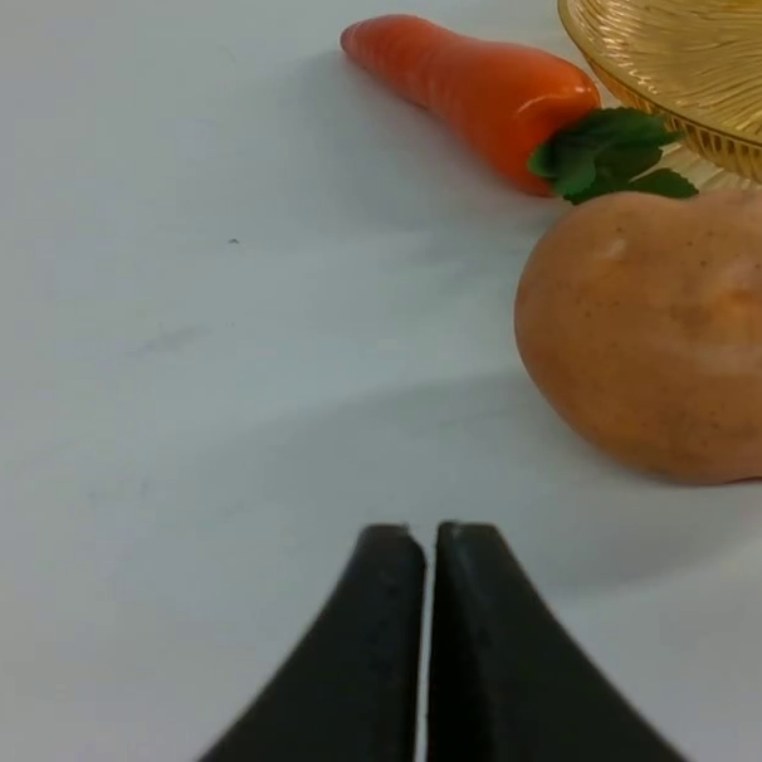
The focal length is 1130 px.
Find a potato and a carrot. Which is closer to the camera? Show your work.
Potato: pixel (729, 317), depth ≈ 24.6 cm
Carrot: pixel (512, 97), depth ≈ 35.0 cm
Depths: 24.6 < 35.0
Closer: potato
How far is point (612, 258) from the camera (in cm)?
25.9
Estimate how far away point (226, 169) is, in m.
0.410
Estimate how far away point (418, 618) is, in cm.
9.6
